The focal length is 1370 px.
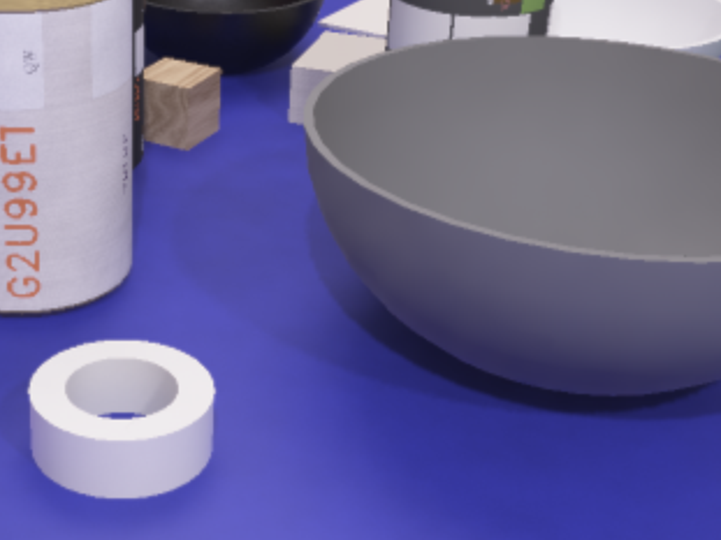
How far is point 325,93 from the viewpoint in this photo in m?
0.452

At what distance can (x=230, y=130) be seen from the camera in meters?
0.600

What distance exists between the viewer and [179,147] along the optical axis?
0.578 meters

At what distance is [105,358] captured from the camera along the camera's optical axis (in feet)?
1.277

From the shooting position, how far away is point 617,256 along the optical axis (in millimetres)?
356

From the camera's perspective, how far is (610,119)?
1.691ft

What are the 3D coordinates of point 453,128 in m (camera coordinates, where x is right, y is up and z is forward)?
(0.033, 0.051, 0.509)

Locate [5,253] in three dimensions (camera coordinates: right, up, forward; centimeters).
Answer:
(-11.3, 0.5, 42.7)

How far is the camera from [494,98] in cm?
51.3

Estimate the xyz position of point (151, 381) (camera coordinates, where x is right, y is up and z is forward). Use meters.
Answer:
(-0.060, -0.032, 0.392)

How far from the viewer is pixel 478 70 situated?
0.509 m

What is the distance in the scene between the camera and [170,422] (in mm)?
363
